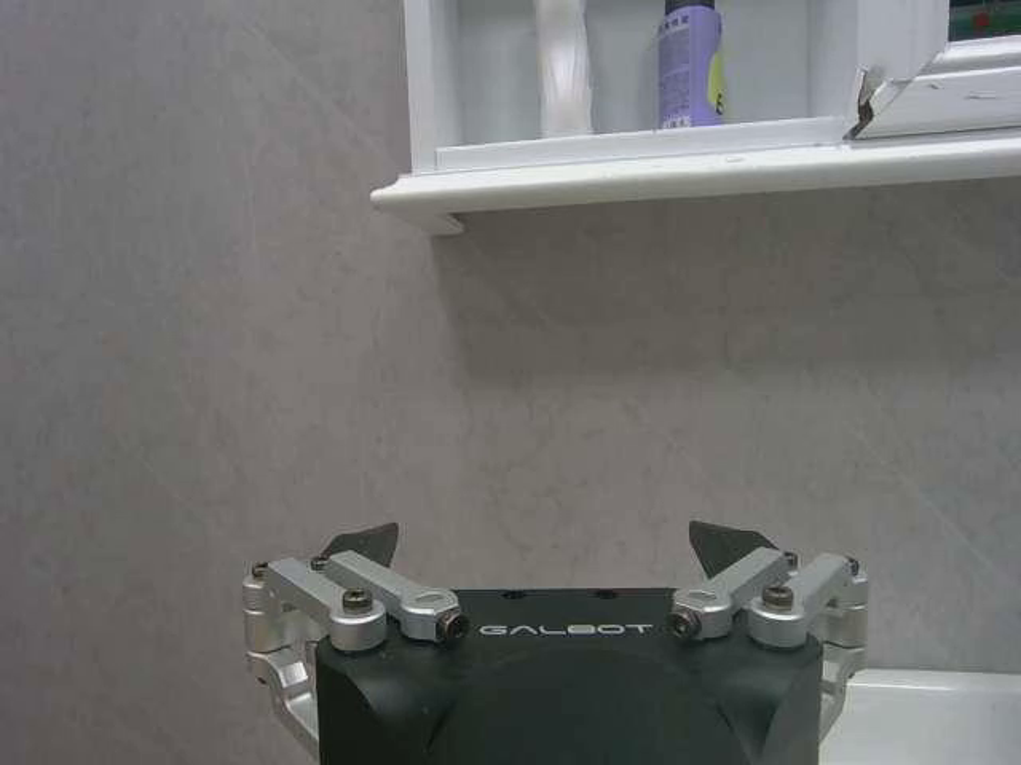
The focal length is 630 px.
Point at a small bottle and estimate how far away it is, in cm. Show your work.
Pixel: (693, 24)
Edges: (659, 64), (721, 64)
Span in the image = 721 - 659 = 62 px
True span ≈ 4.2 cm
Depth = focal length · true span / span in the image = 630 · 4.2 / 62 = 42.7 cm
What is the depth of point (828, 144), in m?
0.375
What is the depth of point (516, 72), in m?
0.502
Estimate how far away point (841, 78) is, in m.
0.392
